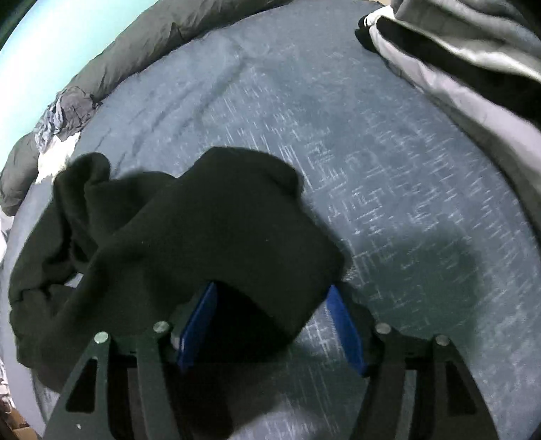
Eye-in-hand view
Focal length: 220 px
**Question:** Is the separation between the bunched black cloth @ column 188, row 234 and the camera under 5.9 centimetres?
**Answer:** no

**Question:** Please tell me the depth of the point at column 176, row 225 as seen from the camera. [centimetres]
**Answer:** 12.5 centimetres, roughly.

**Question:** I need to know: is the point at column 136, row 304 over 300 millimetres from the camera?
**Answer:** no

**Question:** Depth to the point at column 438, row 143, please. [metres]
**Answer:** About 0.129 metres.

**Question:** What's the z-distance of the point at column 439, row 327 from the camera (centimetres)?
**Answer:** The point at column 439, row 327 sits about 8.2 centimetres away.

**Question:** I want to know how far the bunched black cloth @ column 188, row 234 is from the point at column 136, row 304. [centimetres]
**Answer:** Straight line: 5.9 centimetres.

